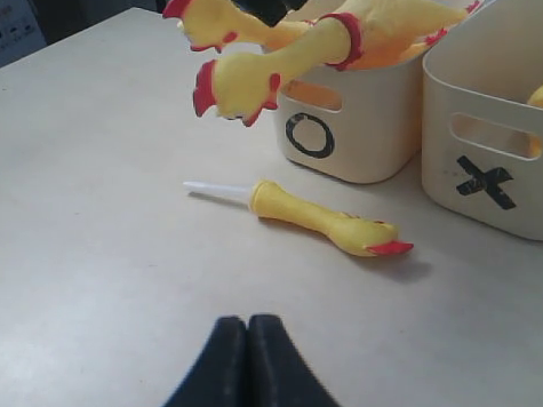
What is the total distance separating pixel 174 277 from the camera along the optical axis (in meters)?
0.540

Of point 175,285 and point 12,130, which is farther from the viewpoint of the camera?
point 12,130

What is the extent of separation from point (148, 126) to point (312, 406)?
0.724 meters

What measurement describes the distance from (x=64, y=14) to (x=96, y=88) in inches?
51.02

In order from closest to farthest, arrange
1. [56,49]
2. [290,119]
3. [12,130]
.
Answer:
[290,119] → [12,130] → [56,49]

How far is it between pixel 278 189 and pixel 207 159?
0.148 m

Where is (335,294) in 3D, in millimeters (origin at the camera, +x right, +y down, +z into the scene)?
(57, 81, 505)

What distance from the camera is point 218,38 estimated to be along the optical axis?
0.546 metres

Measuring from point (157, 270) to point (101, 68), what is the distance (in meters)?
0.510

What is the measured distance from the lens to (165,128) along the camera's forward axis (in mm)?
760

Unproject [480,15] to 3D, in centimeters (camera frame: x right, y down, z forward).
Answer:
(21.4, -19.3, 59.3)

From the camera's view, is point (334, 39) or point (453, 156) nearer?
point (334, 39)

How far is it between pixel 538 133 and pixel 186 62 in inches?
23.75

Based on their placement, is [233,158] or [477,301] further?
[233,158]

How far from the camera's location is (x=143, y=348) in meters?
0.479

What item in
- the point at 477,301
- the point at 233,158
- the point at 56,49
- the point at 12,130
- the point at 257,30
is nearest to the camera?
the point at 477,301

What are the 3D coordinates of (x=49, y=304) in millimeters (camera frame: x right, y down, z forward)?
(-211, 96, 529)

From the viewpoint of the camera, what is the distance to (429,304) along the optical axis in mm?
487

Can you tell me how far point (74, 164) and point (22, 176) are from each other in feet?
0.217

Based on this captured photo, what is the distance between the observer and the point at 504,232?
54.6cm

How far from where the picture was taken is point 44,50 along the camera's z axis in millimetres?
1015

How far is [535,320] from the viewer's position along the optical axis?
18.36 inches

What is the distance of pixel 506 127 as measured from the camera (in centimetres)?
46.8
